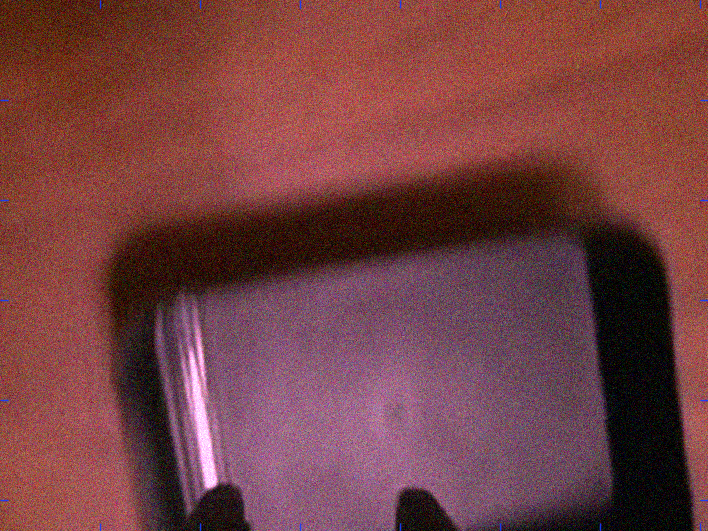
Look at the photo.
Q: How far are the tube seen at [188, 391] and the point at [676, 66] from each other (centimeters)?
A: 22.1 cm.
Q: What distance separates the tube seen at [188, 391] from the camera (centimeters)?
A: 31.7 cm.
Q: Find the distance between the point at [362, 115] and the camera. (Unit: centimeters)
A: 31.7 cm.
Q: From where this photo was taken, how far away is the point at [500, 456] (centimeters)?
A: 34.3 cm.
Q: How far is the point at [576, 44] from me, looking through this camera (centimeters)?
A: 32.9 cm.
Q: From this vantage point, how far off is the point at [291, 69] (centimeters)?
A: 31.1 cm.
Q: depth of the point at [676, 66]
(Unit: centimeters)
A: 33.7 cm.
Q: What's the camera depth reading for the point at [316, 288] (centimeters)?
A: 32.1 cm.
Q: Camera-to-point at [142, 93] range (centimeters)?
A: 30.3 cm.
